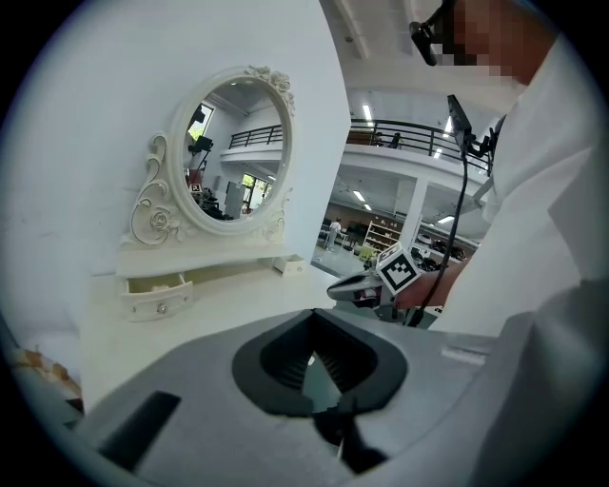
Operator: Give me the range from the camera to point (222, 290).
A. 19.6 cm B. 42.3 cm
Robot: B
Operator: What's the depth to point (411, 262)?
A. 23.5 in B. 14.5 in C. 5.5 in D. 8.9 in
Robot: D
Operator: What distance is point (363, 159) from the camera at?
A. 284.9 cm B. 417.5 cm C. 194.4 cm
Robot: A
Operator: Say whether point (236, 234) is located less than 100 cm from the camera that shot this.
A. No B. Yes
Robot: B
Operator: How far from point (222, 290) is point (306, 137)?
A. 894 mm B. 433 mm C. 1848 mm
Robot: A
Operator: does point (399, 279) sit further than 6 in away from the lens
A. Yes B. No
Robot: A
